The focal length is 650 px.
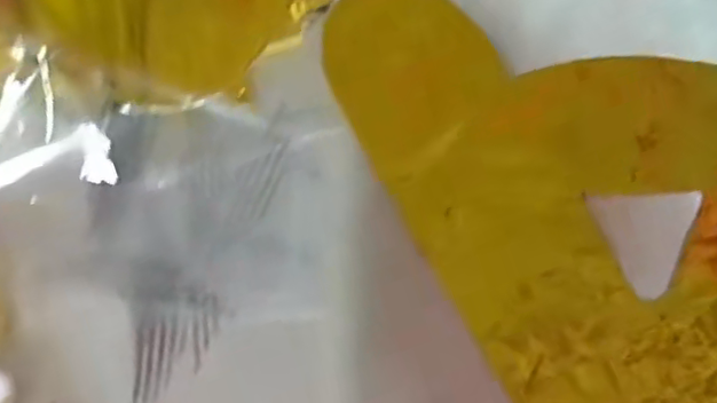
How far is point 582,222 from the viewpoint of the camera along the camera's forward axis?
1.328ft

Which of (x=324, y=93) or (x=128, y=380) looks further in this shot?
(x=324, y=93)

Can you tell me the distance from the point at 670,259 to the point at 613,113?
0.325ft

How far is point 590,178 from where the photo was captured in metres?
0.410

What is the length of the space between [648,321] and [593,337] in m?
0.036

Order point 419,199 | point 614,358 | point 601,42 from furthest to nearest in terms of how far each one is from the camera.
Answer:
point 601,42
point 419,199
point 614,358

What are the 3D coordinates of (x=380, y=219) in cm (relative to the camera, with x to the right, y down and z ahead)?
(1.4, 1.1, 40.1)

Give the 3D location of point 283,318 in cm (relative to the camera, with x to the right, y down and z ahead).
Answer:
(-4.5, 7.1, 38.7)

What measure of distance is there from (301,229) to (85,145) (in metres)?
0.140

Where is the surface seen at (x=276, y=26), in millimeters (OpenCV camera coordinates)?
(-53, -112, 426)

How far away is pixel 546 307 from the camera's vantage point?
386 mm

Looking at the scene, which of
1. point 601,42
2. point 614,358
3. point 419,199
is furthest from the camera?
point 601,42

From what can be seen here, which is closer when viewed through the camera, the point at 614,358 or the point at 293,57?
the point at 614,358

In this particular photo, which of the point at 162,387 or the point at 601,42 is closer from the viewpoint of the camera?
the point at 162,387

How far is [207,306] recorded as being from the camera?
1.263 feet

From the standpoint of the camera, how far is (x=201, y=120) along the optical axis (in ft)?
1.350

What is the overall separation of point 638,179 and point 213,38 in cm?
28.5

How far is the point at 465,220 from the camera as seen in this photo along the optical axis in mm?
405

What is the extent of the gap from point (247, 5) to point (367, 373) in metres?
0.246

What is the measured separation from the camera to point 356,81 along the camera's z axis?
0.418m

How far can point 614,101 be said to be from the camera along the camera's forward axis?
1.378 feet

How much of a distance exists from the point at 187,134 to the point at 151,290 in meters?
0.099

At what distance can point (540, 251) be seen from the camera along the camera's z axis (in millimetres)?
400
